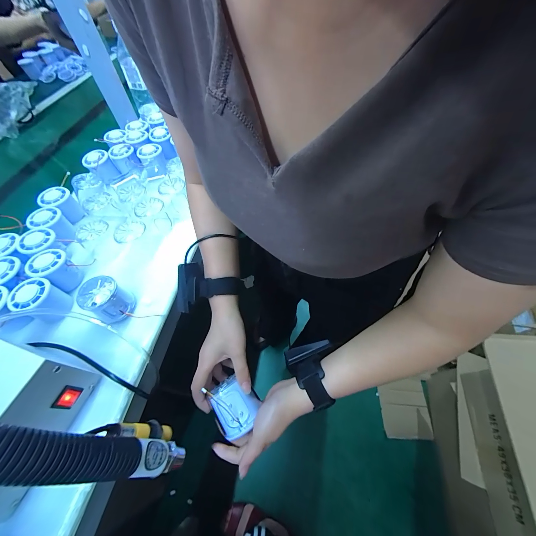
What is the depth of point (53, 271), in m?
0.382
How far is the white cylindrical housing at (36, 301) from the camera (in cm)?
37.7
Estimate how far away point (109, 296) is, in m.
0.351
